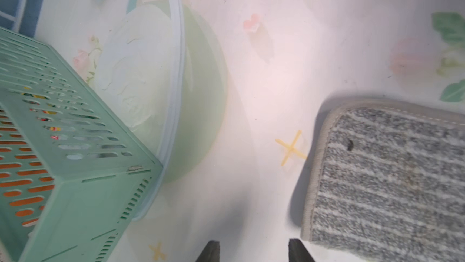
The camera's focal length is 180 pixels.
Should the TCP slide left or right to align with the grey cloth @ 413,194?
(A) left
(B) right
B
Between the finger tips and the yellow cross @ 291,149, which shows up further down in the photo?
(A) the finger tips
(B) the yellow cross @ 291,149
A
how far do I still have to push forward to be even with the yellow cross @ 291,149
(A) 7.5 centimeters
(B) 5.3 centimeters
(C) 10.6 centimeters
A
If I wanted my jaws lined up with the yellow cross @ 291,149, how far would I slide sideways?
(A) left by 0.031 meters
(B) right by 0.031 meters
B
